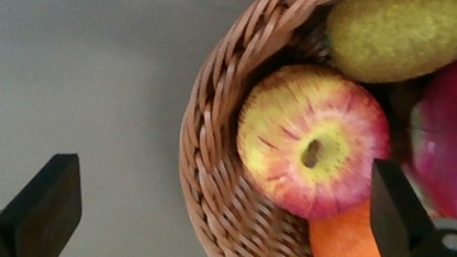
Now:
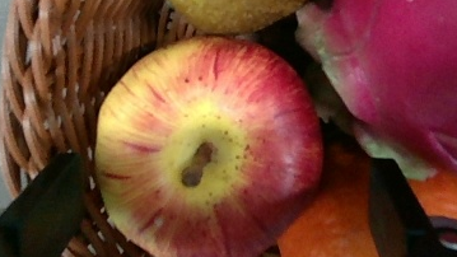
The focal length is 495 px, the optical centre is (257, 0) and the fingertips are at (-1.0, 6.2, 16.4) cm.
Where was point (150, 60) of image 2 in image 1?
[311, 81]
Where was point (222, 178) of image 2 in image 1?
[325, 169]
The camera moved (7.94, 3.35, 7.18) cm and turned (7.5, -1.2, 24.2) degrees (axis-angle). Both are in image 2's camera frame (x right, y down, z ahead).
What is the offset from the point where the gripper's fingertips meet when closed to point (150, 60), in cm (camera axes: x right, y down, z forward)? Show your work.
Match in image 1: (311, 81)
Lens distortion: small
Without the rotation = (311, 81) rotated by (-7.5, 1.2, -24.2) degrees = (366, 115)
Disparity in x = 366 − 150 = 216 px
Pixels from centre = 366 − 257 = 109 px
Depth = (focal length × move right − pixels from centre × move ahead) ÷ disparity = (495 × 7.94 − 109 × 7.18) ÷ 216 = (3930.3 − 782.62) ÷ 216 = 3147.68 ÷ 216 = 14.6 cm
Right of the camera = (x − centre x) × depth ÷ focal length = (150 − 257) × 14.6 ÷ 495 = -3.2 cm
Down from the camera = (y − centre y) × depth ÷ focal length = (60 − 0) × 14.6 ÷ 495 = 1.8 cm
Offset = (right, down, depth) − fingertips = (-3.2, 1.8, 14.6) − (-1.0, 6.2, 16.4) = (-2.2, -4.4, -1.8) cm
Is that point where the fingertips would close? no
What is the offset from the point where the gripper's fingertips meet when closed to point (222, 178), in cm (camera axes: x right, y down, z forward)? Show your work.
Match in image 1: (325, 169)
Lens distortion: small
Without the rotation = (325, 169) rotated by (-7.5, 1.2, -24.2) degrees = (420, 196)
Disparity in x = 420 − 222 = 198 px
Pixels from centre = 420 − 257 = 163 px
Depth = (focal length × move right − pixels from centre × move ahead) ÷ disparity = (495 × 7.94 − 163 × 7.18) ÷ 198 = (3930.3 − 1170.34) ÷ 198 = 2759.96 ÷ 198 = 13.9 cm
Right of the camera = (x − centre x) × depth ÷ focal length = (222 − 257) × 13.9 ÷ 495 = -1.0 cm
Down from the camera = (y − centre y) × depth ÷ focal length = (178 − 0) × 13.9 ÷ 495 = 5.0 cm
Offset = (right, down, depth) − fingertips = (-1.0, 5.0, 13.9) − (-1.0, 6.2, 16.4) = (0.0, -1.2, -2.5) cm
Is that point where the fingertips would close? maybe
